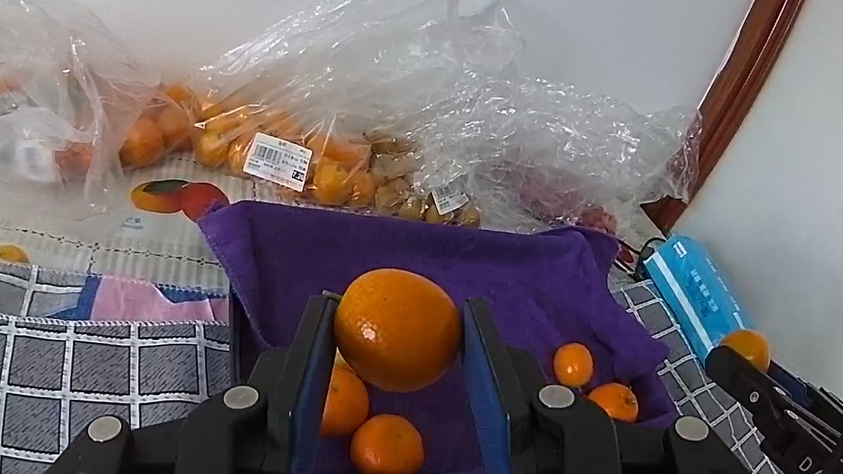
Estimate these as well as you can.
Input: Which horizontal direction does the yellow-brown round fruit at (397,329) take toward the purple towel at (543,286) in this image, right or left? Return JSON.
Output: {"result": "right"}
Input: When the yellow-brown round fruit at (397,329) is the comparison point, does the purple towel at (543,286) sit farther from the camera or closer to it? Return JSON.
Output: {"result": "farther"}
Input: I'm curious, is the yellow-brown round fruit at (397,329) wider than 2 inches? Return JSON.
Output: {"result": false}
